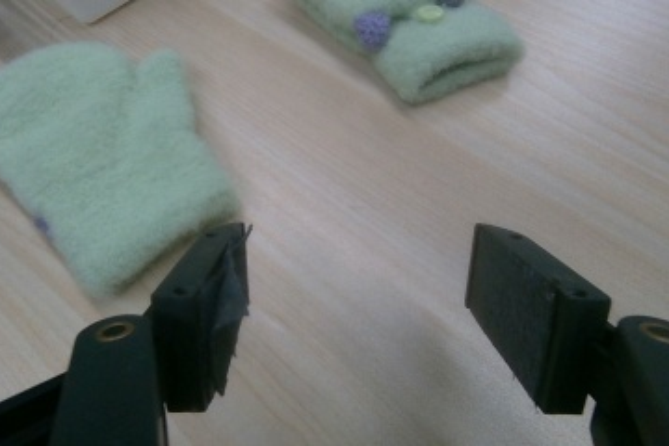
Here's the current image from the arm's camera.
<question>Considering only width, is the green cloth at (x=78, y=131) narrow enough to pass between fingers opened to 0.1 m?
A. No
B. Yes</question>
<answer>B</answer>
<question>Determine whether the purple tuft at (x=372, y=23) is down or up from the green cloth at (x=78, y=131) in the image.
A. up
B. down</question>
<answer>A</answer>
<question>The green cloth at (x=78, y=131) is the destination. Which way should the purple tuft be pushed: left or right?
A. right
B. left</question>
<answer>B</answer>
